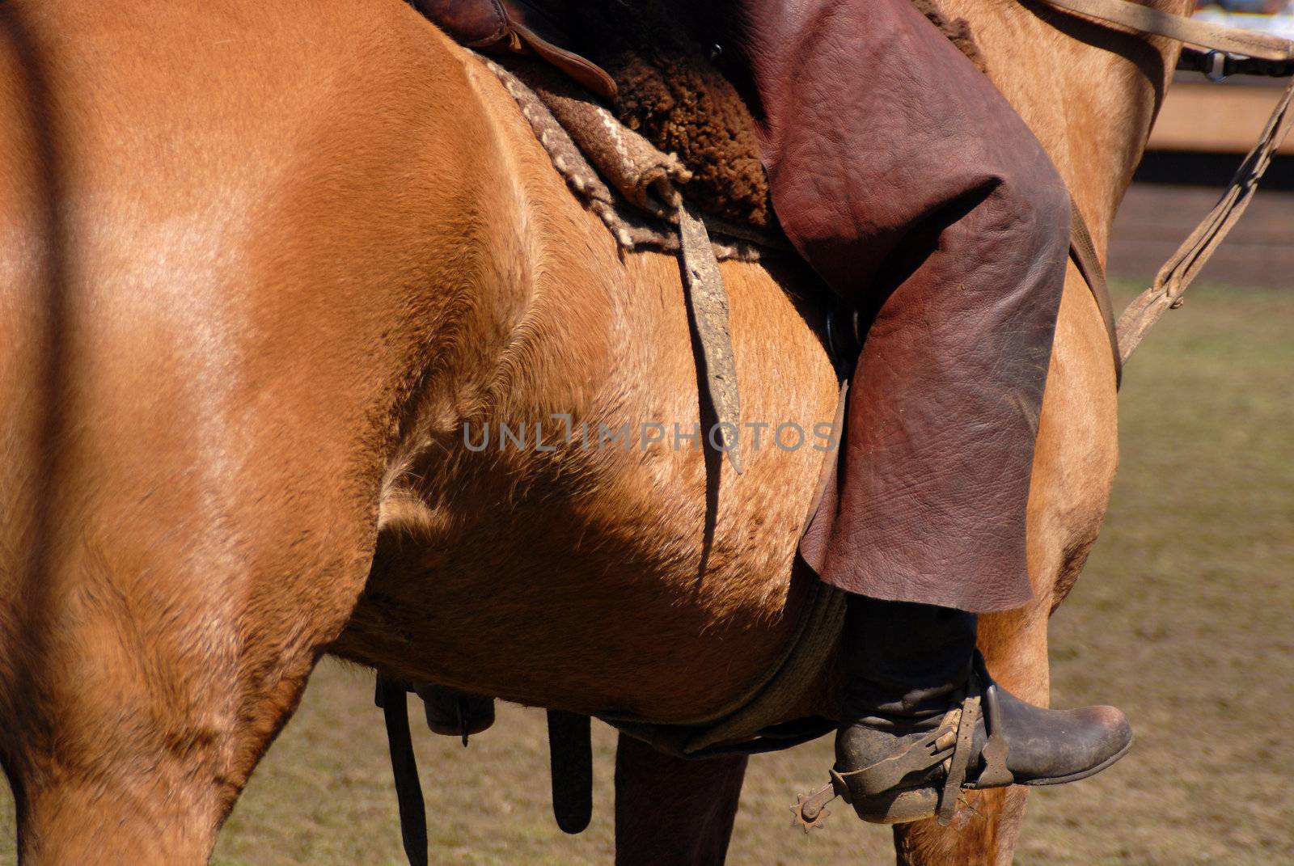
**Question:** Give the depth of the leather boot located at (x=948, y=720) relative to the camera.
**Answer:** 1.88 m.

